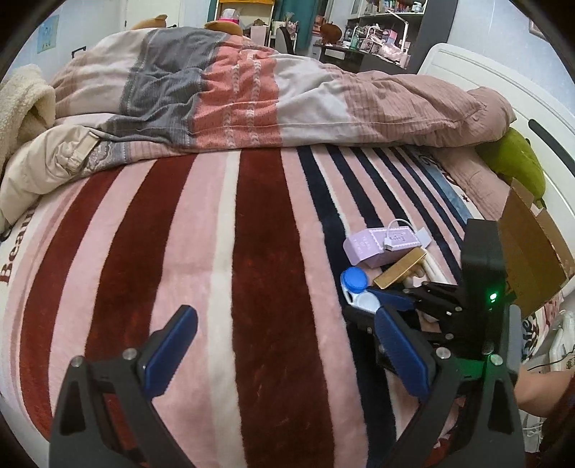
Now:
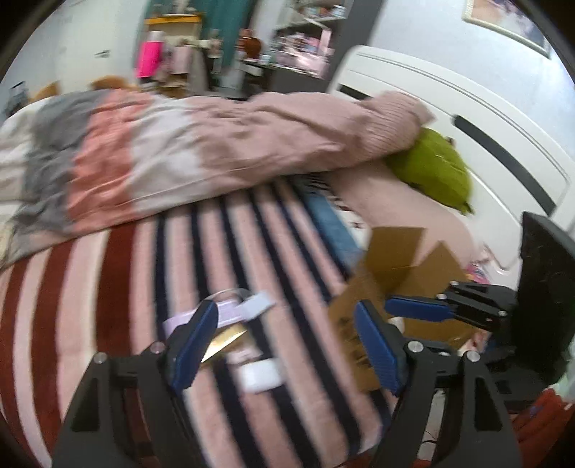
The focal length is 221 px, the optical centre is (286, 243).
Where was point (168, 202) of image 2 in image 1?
[314, 136]
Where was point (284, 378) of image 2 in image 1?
hidden
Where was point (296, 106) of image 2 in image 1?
[417, 82]
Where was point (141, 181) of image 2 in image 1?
[290, 109]
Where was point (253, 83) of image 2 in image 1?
hidden
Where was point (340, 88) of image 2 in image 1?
hidden
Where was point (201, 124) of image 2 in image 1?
[341, 77]
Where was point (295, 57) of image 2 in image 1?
[378, 45]
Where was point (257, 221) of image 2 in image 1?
[392, 174]
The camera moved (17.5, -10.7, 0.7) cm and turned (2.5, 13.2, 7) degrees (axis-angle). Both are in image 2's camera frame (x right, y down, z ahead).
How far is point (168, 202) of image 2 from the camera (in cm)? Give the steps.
Match in image 1: (314, 136)
Lens distortion: too large to triangulate
Depth ≈ 38.9 cm
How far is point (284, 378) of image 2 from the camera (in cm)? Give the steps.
Match in image 1: hidden, so can't triangulate
Depth ≈ 26.1 cm
